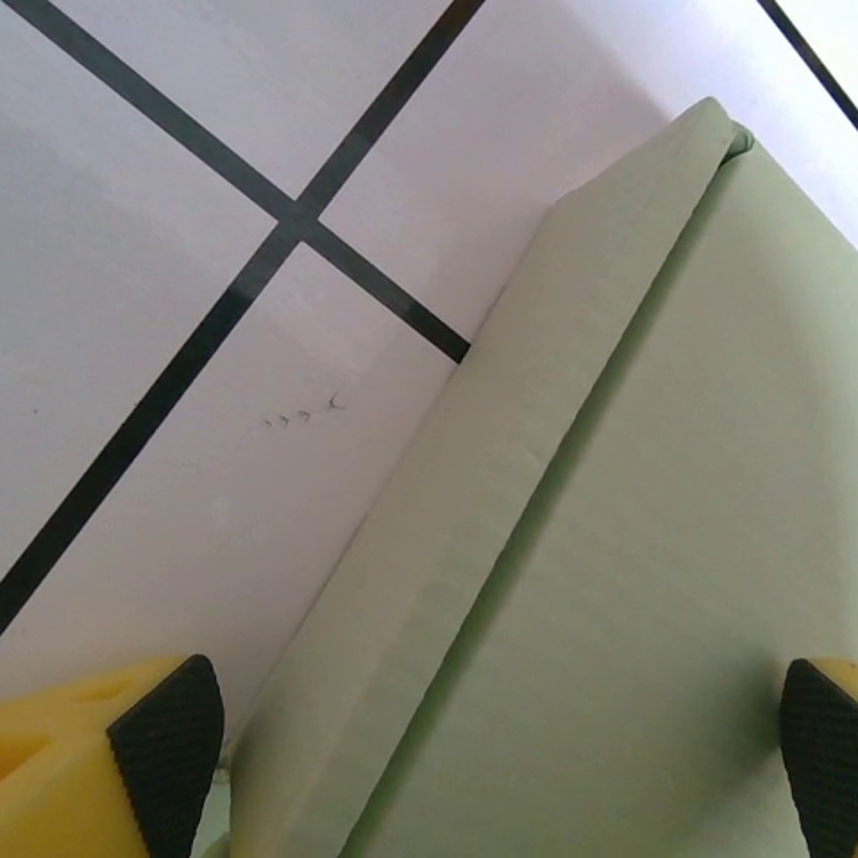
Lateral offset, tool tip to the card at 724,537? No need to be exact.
right 3 centimetres
